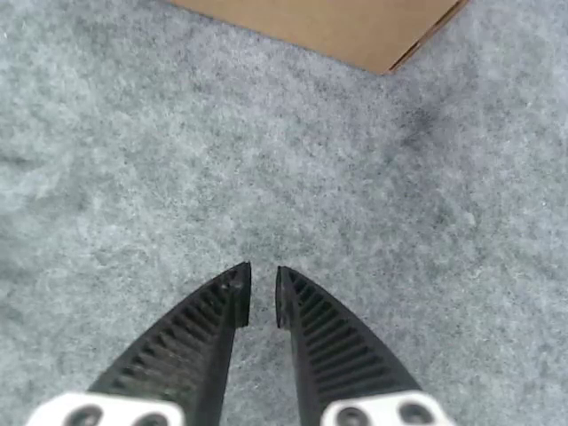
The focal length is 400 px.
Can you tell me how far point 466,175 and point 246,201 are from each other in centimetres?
12.5

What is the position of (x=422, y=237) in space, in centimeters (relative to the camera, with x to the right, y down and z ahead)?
(7.7, 1.6, 22.0)

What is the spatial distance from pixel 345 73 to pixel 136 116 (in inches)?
4.41

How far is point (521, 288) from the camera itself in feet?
0.749

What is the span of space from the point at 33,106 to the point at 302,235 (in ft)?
0.476

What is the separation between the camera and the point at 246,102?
209 millimetres

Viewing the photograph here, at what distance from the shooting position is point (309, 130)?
0.212m

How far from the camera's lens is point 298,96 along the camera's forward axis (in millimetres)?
212

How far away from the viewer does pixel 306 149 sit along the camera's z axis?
8.33 inches

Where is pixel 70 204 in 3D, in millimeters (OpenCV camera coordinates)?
(-100, -2, 193)

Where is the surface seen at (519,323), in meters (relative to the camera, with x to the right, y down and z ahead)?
(0.135, 0.065, 0.227)

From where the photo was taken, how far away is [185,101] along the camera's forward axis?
0.672ft

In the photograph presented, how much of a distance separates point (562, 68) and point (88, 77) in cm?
26.9

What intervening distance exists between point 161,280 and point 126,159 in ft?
0.203

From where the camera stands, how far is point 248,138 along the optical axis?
0.207 m

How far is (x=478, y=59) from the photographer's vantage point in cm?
23.3

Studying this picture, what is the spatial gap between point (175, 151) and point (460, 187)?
156 millimetres

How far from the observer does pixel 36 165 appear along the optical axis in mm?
190
